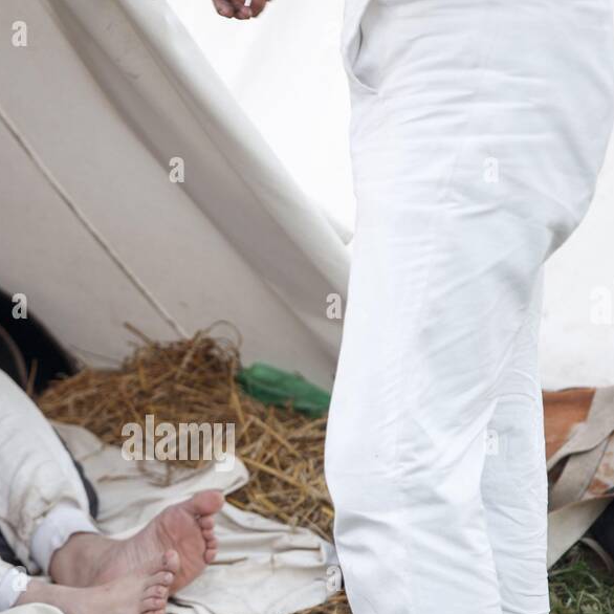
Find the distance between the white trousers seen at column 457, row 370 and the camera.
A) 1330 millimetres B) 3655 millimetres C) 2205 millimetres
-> C
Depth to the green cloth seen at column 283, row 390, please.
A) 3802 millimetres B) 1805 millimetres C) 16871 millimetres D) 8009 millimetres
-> A
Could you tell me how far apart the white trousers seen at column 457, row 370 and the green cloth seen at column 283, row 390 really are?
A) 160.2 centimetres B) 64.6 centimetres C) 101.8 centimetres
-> A
